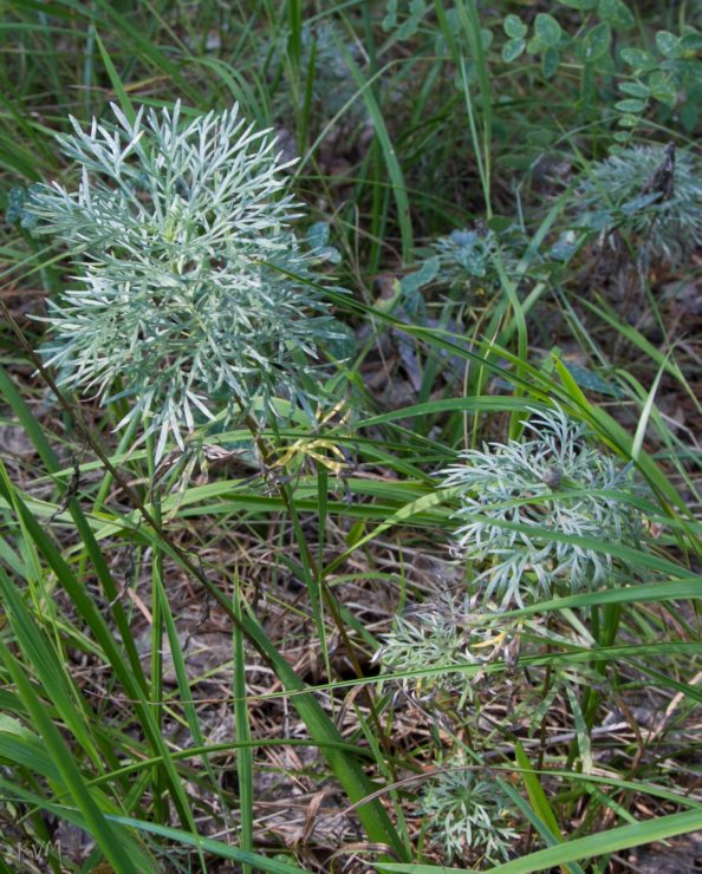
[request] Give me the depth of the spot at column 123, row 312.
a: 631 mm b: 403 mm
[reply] a
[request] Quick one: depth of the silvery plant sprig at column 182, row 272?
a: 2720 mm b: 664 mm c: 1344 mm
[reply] b
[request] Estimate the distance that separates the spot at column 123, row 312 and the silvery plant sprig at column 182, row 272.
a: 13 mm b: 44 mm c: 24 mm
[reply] b
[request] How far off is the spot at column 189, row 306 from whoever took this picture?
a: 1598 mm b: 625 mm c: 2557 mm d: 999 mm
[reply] b
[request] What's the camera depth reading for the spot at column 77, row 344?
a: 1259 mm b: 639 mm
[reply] b
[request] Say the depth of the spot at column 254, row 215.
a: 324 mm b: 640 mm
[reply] b
